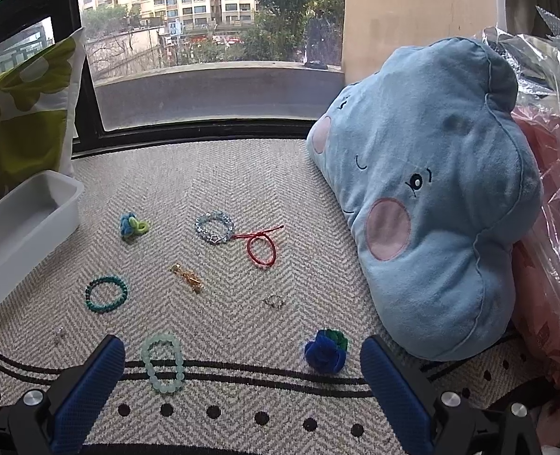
What's the range from the camera to the blue-green knot located at <132, 224>?
Depth: 388 mm.
Say the depth of the empty white plastic bin located at <12, 236>.
That's 380 mm.
Estimate the real-world distance between pixel <146, 214> and the blue-green knot located at <132, 224>.
Close to 57 mm.
Check if pixel <142, 239> is closer to camera than the blue cloud cushion located at <430, 210>.
No
What's the distance to pixel <106, 191> from the camera position?
Around 493 mm.
Is pixel <209, 341> at less than 170 mm from the camera?
No
